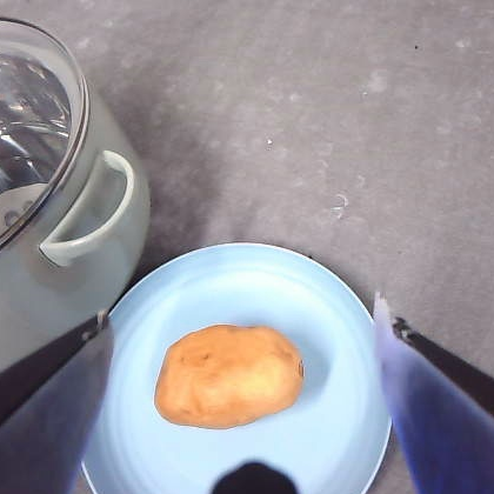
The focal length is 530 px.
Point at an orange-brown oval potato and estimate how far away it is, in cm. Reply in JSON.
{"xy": [227, 375], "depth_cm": 30.0}
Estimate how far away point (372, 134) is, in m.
0.444
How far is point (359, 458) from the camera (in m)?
0.314
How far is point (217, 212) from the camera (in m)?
0.430
